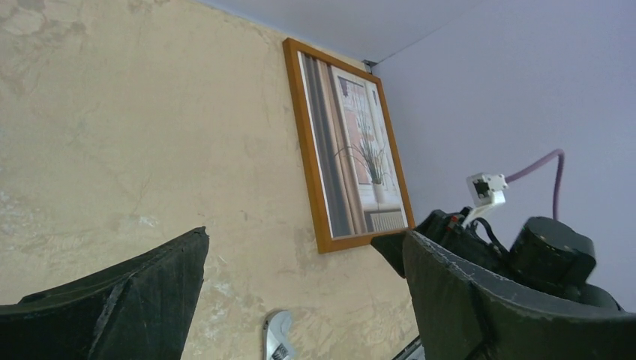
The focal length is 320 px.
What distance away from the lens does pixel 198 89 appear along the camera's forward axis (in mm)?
492

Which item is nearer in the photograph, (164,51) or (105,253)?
(105,253)

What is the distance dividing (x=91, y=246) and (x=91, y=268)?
0.076ft

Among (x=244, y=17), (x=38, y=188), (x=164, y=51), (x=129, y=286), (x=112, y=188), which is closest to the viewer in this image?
(x=129, y=286)

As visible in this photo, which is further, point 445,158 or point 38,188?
point 445,158

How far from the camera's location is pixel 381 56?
35.99 inches

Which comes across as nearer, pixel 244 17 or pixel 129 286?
pixel 129 286

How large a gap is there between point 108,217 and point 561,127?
2.690ft

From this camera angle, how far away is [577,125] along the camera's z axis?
0.650 metres

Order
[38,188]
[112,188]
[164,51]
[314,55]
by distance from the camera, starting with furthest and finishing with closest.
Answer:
1. [314,55]
2. [164,51]
3. [112,188]
4. [38,188]

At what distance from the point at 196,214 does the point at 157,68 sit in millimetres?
215

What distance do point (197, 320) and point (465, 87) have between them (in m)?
0.762

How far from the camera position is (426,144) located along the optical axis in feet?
2.842

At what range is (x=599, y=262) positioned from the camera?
25.04 inches

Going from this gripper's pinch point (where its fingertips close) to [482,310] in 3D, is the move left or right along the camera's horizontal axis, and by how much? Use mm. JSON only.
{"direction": "right", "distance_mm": 46}

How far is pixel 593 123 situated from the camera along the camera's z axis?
633 mm

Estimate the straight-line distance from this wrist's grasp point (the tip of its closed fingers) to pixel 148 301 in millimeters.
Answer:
70

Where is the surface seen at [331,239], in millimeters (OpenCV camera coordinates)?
(15, 104, 593)

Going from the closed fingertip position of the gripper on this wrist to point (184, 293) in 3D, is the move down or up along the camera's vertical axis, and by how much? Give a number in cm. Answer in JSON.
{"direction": "down", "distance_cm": 1.8}

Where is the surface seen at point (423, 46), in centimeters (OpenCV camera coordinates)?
(26.9, -36.5, 86.0)

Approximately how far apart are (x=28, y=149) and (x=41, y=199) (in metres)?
0.054

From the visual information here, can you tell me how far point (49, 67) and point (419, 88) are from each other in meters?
0.776

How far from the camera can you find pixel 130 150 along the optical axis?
399mm

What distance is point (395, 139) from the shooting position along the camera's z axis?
92.4 centimetres

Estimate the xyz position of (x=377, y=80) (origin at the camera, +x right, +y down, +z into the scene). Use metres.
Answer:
(0.151, -0.283, 0.889)

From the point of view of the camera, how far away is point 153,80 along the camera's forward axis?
1.459 feet

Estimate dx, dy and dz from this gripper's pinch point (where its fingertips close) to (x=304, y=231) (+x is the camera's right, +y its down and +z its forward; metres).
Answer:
(-0.024, 0.061, 0.421)
